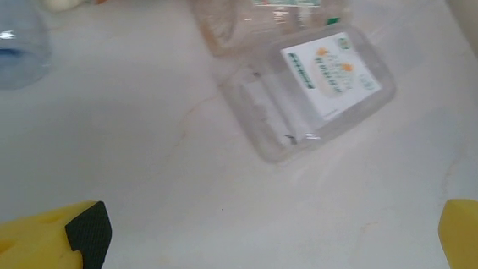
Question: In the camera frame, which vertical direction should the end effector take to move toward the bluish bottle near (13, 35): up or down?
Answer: Up.

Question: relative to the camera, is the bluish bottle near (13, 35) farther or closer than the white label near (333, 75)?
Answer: Closer.

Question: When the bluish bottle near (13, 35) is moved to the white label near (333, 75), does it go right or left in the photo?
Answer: Right.

